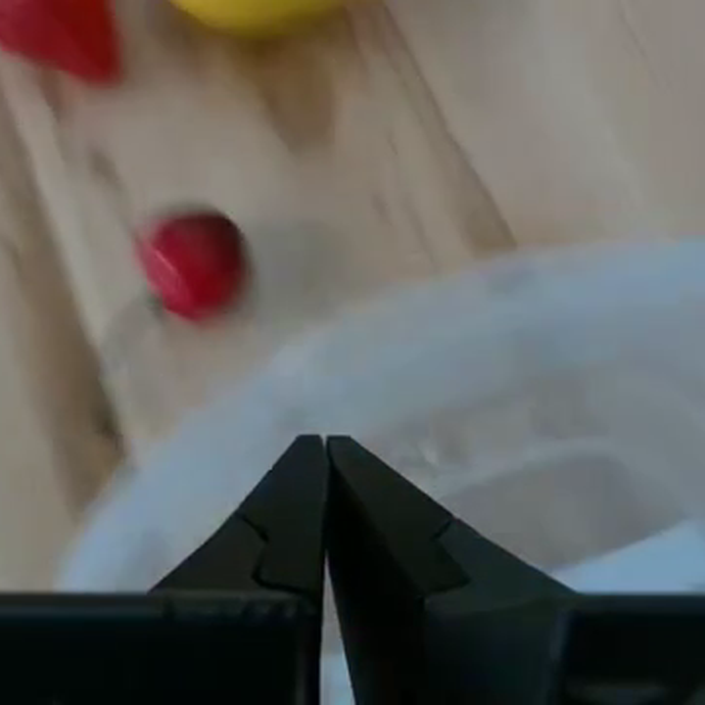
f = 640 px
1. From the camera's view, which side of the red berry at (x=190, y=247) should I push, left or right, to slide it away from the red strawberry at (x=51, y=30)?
Left
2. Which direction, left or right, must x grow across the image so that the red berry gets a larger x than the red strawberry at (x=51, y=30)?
Right
